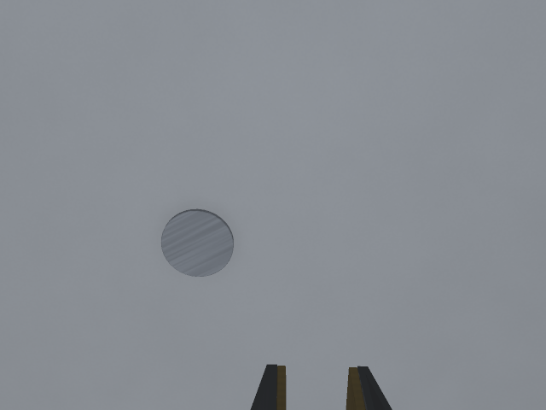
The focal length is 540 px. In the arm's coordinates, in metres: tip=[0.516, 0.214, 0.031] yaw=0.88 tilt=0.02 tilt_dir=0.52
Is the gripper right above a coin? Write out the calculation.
Coin: at (197, 243)
Spot straight below the gripper: (306, 293)
Offset right in the picture ≈ -0.037 m
Offset up in the picture ≈ 0.020 m
Picture right, in the arm's axes = (cos(yaw), sin(yaw)) = (cos(0.88), sin(0.88)) = (0.637, 0.771)
Picture up, in the arm's axes = (-sin(yaw), cos(yaw)) = (-0.771, 0.637)
Move = offset right × picture right + offset up × picture up = -0.037 × (0.637, 0.771) + 0.020 × (-0.771, 0.637) = (-0.039, -0.016) m
New position = tip + move = (0.516, 0.214) + (-0.039, -0.016) = (0.477, 0.198) m
Length of the move = √((-0.039)² + (-0.016)²) = 0.042 m
Lined up (within 0.02 m)? 0.042 ≥ 0.02, so no
